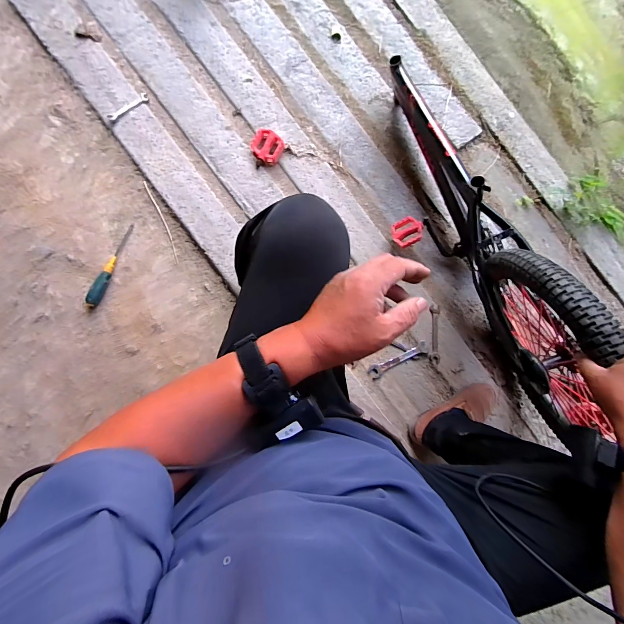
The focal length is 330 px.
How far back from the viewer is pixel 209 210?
844 mm

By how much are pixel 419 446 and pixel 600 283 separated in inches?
29.83

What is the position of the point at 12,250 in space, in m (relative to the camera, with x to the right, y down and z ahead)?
(-0.738, -0.152, 0.804)

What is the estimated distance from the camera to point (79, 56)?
0.801 m

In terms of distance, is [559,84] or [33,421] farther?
[559,84]

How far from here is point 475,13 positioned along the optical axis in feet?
3.177

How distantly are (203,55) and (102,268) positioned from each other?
61.4 cm

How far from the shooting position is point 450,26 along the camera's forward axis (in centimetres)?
95.0

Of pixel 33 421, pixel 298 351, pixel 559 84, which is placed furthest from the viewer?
pixel 559 84

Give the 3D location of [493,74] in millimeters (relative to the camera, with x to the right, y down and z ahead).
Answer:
(549, -720, 990)

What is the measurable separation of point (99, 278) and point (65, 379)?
263 mm

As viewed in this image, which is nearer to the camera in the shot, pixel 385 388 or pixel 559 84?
pixel 385 388

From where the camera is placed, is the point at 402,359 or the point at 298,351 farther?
the point at 402,359

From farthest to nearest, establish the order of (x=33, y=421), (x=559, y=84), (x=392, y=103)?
(x=559, y=84)
(x=392, y=103)
(x=33, y=421)

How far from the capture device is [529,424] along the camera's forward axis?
905 millimetres

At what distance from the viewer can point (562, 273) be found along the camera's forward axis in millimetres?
506

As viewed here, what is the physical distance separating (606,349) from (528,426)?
56.7 centimetres

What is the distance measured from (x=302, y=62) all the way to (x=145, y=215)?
596 millimetres

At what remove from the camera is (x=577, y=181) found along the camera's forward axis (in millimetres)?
994

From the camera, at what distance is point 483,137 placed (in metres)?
0.971

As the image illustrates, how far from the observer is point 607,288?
3.273 ft

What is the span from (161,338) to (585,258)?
49.10 inches

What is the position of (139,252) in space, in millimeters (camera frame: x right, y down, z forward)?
(-440, -151, 834)
